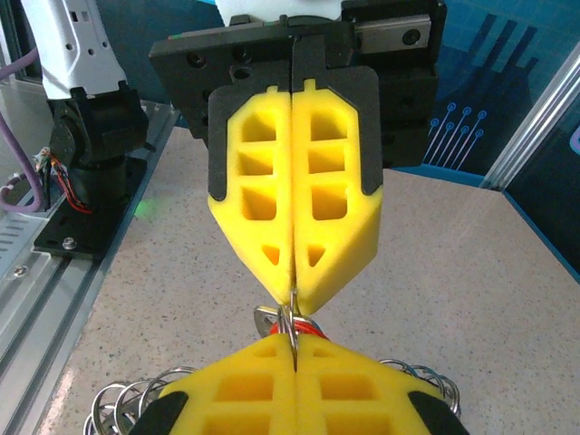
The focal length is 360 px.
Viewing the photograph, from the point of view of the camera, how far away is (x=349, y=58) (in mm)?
108

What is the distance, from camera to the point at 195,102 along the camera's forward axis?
13.6 centimetres

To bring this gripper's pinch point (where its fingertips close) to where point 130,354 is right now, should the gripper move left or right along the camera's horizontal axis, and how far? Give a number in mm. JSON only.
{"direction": "left", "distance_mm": 146}

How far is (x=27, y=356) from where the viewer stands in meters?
0.296

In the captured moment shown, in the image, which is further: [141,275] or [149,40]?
[149,40]

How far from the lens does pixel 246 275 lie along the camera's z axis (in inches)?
16.64

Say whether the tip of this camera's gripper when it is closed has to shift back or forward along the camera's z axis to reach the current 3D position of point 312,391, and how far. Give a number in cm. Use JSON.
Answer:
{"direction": "back", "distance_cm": 3.0}

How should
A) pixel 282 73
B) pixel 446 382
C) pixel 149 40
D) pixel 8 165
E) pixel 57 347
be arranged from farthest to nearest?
1. pixel 149 40
2. pixel 8 165
3. pixel 446 382
4. pixel 57 347
5. pixel 282 73

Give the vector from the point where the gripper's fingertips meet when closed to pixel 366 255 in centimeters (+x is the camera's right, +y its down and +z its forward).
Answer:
(2.2, -2.4, 1.8)

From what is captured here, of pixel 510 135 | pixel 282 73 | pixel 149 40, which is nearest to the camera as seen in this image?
pixel 282 73

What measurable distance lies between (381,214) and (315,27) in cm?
50.6

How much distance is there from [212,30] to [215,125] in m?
0.041

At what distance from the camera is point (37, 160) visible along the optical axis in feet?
1.343

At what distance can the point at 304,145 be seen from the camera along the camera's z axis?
102 mm

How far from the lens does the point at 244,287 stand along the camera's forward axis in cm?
40.8

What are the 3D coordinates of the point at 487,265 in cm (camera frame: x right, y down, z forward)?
(31.1, 7.1, 55.9)

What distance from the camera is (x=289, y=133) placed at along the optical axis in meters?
0.105

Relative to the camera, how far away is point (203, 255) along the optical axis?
0.430 m

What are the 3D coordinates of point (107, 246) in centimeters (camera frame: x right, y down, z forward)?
(-20.6, 2.8, 39.6)

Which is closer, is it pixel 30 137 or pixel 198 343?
pixel 198 343

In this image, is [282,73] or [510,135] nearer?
[282,73]

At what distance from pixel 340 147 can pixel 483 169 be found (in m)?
0.868

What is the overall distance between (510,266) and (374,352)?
13.15 inches

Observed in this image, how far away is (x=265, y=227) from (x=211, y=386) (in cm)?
4.5

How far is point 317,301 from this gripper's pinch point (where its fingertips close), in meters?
0.016

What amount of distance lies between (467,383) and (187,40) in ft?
1.381

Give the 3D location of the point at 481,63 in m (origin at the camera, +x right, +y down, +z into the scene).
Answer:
(0.368, -0.304, 0.680)
